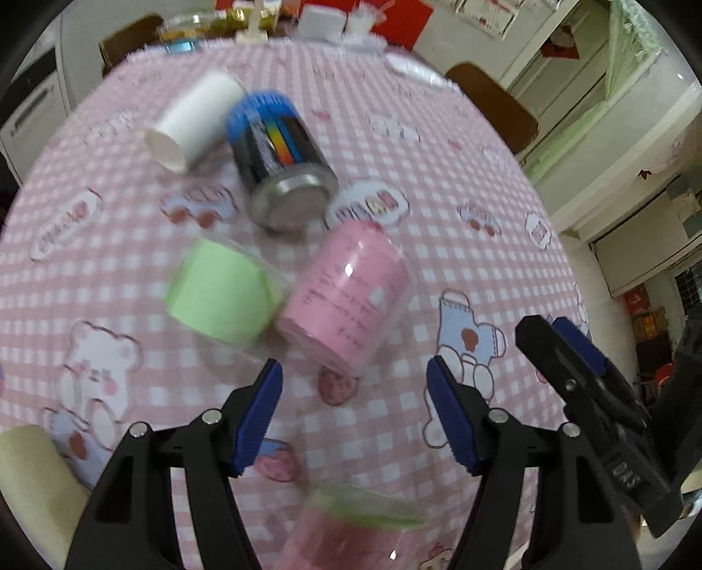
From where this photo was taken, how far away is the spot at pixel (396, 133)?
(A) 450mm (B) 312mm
B
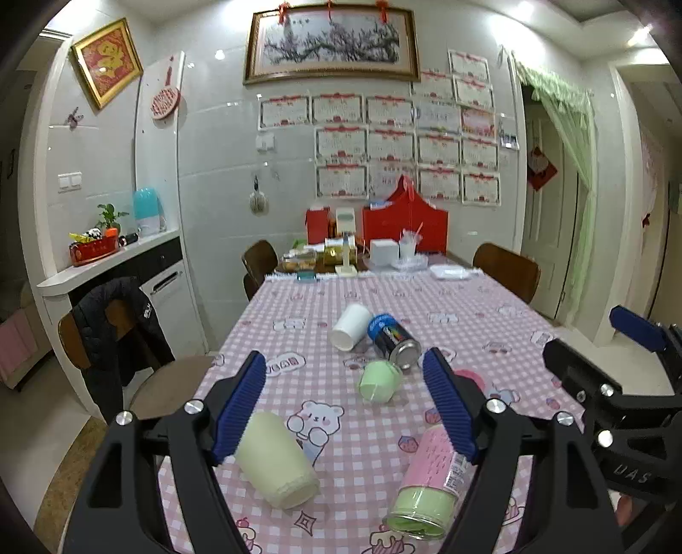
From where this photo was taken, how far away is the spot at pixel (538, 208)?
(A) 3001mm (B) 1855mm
B
